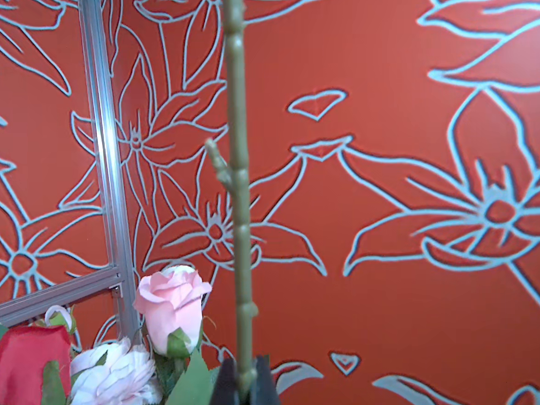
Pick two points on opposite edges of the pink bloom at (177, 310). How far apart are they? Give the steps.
True size ≈ 5.2 cm
Opposite edges: (135, 300), (202, 317)
Size in pixels = √((202 - 135)² + (317 - 300)²) = 69 px
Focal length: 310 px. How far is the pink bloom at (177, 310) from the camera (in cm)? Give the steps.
Distance = focal length × true size / size in pixels = 310 × 5.2 / 69 = 23.4 cm
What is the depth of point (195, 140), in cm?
56.7
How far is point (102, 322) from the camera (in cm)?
62.4
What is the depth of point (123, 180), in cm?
65.9
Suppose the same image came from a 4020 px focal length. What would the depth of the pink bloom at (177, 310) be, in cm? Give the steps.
Distance = focal length × true size / size in pixels = 4020 × 5.2 / 69 = 303.0 cm
